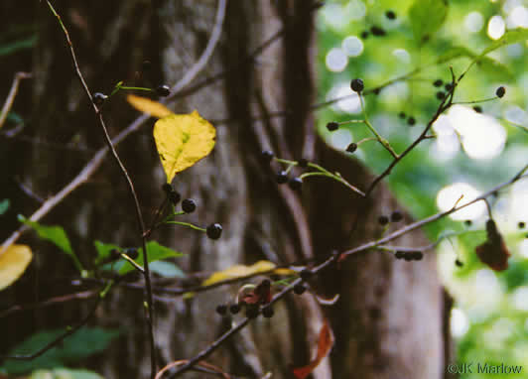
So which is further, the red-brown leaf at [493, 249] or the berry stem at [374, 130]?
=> the red-brown leaf
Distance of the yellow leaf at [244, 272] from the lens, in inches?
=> 11.1 in
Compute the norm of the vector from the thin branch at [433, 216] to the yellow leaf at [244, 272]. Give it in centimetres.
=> 10.5 cm
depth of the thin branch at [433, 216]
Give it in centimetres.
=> 25.2 cm
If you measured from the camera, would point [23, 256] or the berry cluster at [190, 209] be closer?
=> the berry cluster at [190, 209]
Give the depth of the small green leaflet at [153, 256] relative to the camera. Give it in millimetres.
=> 240 mm
